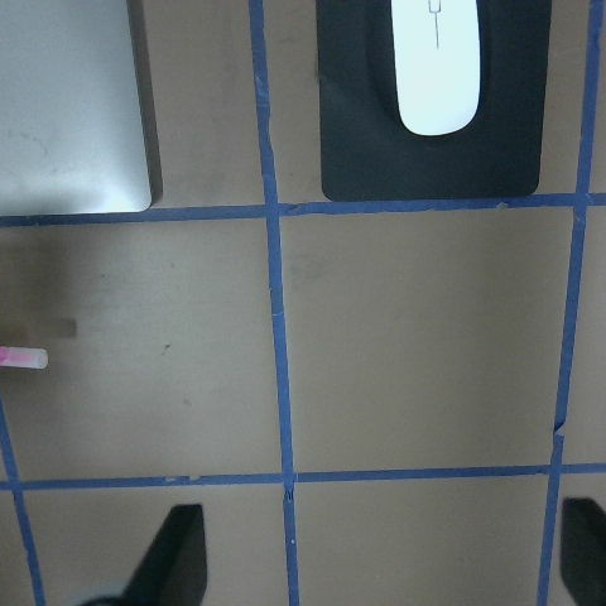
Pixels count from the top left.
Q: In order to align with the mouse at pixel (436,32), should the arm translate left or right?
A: My answer: right.
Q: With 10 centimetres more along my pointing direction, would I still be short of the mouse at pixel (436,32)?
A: yes
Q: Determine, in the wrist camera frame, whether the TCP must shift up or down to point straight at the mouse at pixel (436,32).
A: Needs to go up.
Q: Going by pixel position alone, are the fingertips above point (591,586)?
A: Yes.
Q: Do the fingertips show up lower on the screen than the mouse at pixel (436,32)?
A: Yes.
